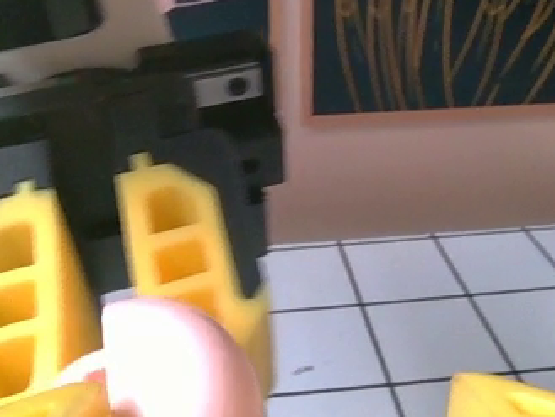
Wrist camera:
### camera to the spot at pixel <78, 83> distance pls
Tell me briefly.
The estimated depth of the spot at pixel <78, 83> from the camera is 0.158 m.

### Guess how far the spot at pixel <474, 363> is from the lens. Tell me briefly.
From the lens, the spot at pixel <474, 363> is about 0.543 m away.

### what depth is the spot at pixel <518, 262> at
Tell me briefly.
The spot at pixel <518, 262> sits 0.666 m from the camera.

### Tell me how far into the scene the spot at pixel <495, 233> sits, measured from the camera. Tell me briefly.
From where the picture was taken, the spot at pixel <495, 233> is about 0.710 m away.

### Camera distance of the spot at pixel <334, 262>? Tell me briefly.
The z-distance from the camera to the spot at pixel <334, 262> is 0.671 m.

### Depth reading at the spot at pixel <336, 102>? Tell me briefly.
Measured from the camera, the spot at pixel <336, 102> is 0.711 m away.

